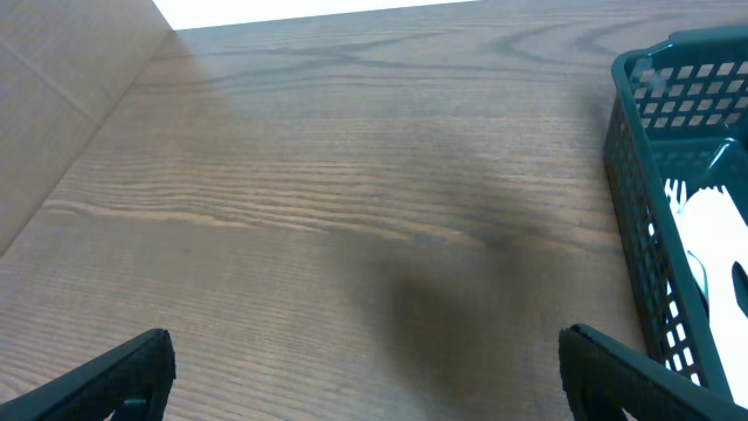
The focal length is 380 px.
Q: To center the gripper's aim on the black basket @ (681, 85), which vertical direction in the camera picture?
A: up
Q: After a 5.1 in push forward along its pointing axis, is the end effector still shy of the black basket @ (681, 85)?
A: Yes.
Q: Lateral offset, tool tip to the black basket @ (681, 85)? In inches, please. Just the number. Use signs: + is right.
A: 8.8
